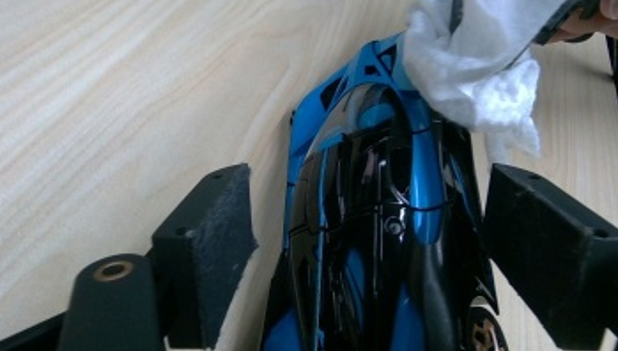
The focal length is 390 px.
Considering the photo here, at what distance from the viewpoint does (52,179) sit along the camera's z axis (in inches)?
5.38

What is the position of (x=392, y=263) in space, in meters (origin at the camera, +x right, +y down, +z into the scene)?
(0.019, 0.019, 0.085)

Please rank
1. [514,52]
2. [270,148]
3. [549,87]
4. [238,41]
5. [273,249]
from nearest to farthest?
[514,52] → [273,249] → [270,148] → [238,41] → [549,87]

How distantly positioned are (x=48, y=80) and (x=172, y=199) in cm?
6.8

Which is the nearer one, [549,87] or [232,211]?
[232,211]

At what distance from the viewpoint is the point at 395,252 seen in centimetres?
8.5

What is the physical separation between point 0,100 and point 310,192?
12.1 centimetres

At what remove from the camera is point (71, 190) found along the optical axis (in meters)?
0.137

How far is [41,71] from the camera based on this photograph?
0.154 m

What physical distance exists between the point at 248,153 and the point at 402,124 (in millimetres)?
83

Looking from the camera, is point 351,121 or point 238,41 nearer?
point 351,121

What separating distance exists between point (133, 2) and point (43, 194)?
0.332 feet

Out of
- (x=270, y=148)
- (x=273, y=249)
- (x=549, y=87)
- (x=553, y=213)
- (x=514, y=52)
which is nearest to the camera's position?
(x=553, y=213)

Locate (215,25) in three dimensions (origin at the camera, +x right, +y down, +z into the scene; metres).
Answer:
(-0.046, -0.074, 0.192)

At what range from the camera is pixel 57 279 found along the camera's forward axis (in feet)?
0.406

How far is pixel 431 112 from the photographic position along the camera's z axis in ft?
0.319

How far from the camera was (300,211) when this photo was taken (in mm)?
110

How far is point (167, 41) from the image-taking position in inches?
7.05

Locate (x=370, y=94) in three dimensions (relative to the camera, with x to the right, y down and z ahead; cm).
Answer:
(1.9, -2.5, 11.7)

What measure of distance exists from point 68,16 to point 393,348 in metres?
0.183

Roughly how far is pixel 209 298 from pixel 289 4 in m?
0.187

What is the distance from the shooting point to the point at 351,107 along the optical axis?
12.0 centimetres

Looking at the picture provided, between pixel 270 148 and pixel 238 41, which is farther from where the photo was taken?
pixel 238 41
